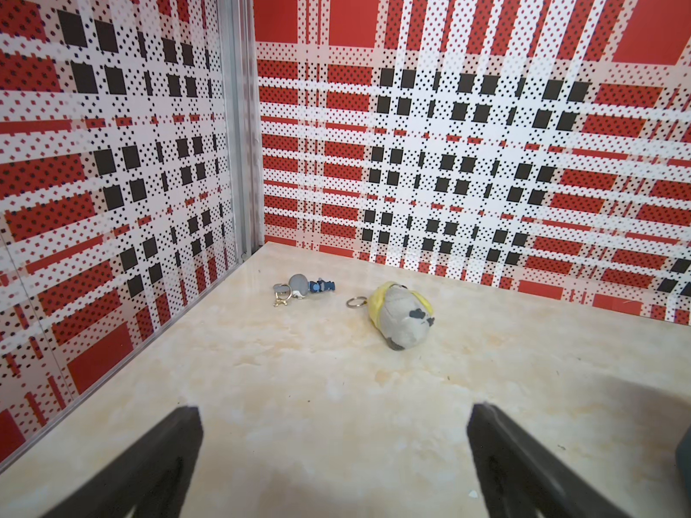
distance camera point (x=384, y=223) 529 millimeters
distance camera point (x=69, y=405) 280 millimeters
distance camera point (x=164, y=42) 316 millimeters
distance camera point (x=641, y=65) 375 millimeters
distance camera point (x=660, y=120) 397 millimeters
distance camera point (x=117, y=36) 264 millimeters
